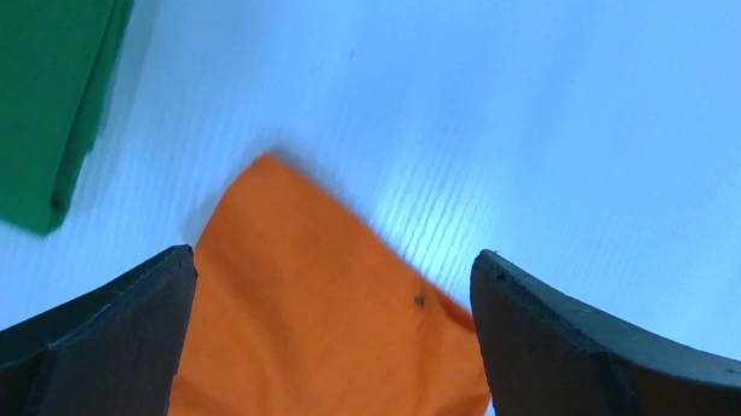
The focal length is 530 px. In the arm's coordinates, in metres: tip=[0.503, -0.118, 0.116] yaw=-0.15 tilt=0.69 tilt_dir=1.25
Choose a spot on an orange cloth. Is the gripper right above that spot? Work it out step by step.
Orange cloth: at (331, 394)
Going straight down, the gripper lands at: (299, 202)
Gap right in the picture ≈ 0.016 m
Gap up in the picture ≈ -0.100 m
Picture right, in the arm's axes = (cos(yaw), sin(yaw)) = (cos(-0.15), sin(-0.15)) = (0.989, -0.149)
Picture up, in the arm's axes = (-sin(yaw), cos(yaw)) = (0.149, 0.989)
Move = gap right · picture right + gap up · picture up = 0.016 · (0.989, -0.149) + (-0.100) · (0.149, 0.989) = (0.001, -0.101) m
Target = tip + move = (0.503, -0.118) + (0.001, -0.101) = (0.504, -0.219) m
Distance to move = √(0.001² + (-0.101)²) = 0.101 m
Lined up (within 0.02 m)? 0.101 ≥ 0.02, so no
